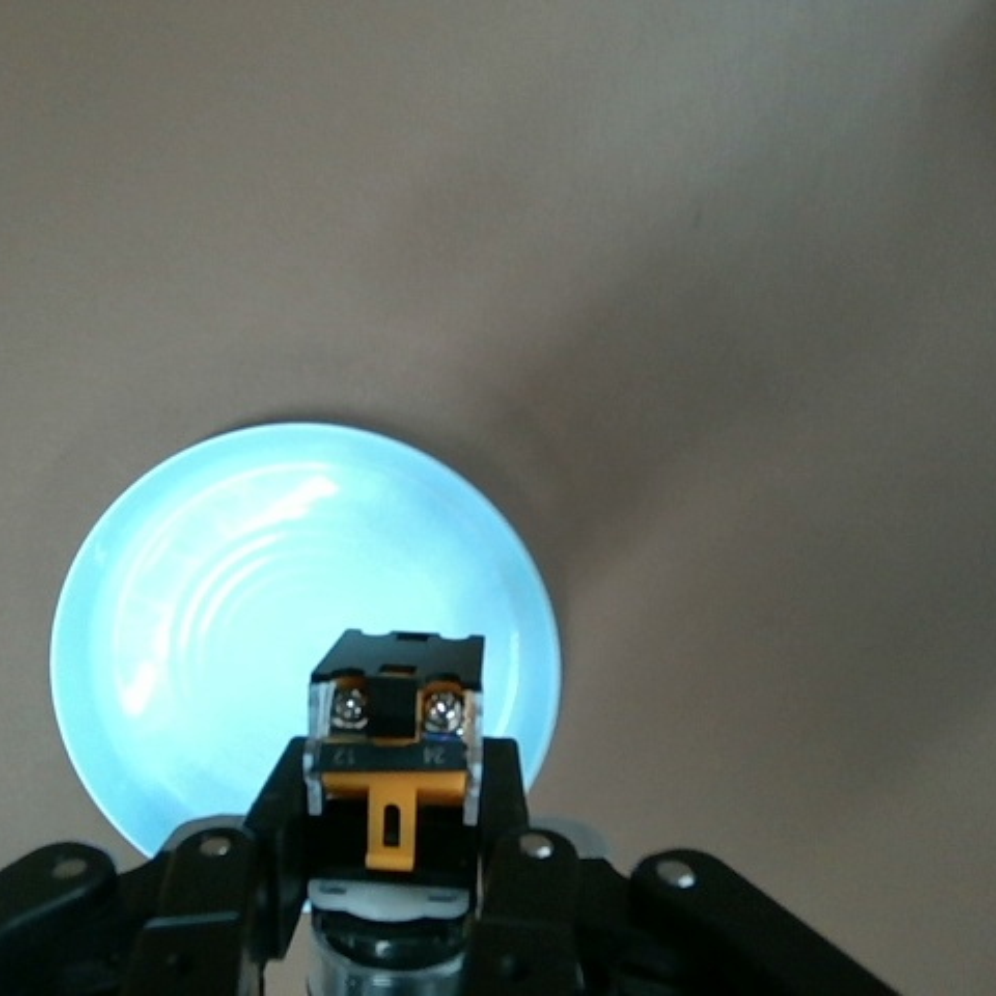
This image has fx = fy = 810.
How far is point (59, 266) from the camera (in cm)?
29.0
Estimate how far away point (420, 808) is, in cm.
13.1
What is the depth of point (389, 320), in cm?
29.6
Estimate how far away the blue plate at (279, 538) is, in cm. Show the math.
Actual span ≈ 18.1 cm
Opposite edges: (53, 668), (539, 578)
Span in the image = √((539 − 53)² + (668 − 578)²) = 494 px
Distance from the camera = focal length × actual span / span in the image = 810 × 18.1 / 494 = 29.7 cm
